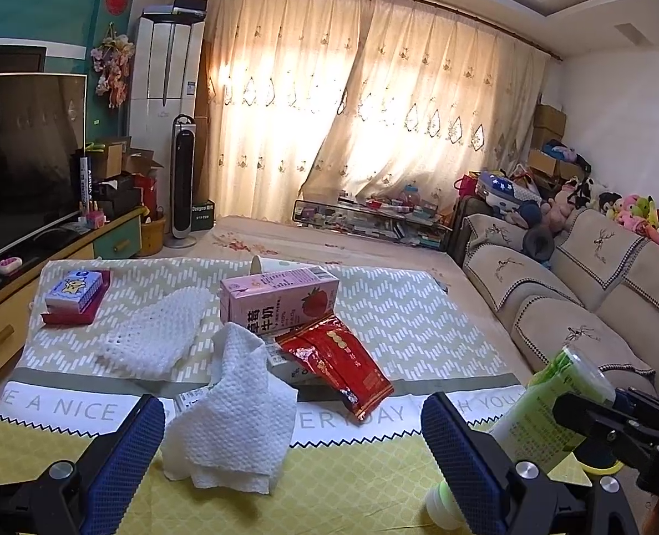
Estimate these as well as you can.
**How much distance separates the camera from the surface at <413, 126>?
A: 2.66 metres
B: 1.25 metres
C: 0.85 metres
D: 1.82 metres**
A

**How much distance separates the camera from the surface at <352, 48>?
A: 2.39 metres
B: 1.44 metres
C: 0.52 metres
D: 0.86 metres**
A

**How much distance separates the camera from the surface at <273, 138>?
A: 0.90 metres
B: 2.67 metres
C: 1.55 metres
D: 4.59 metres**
B

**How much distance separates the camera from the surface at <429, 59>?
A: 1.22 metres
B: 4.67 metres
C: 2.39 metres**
C

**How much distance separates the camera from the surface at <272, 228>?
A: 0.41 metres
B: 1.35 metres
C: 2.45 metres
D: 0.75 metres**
C

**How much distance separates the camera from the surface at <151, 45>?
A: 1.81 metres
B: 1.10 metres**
A

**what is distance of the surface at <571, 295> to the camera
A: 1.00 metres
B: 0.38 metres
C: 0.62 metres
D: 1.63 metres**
D

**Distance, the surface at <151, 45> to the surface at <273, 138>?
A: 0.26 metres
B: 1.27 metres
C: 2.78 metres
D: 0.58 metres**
B

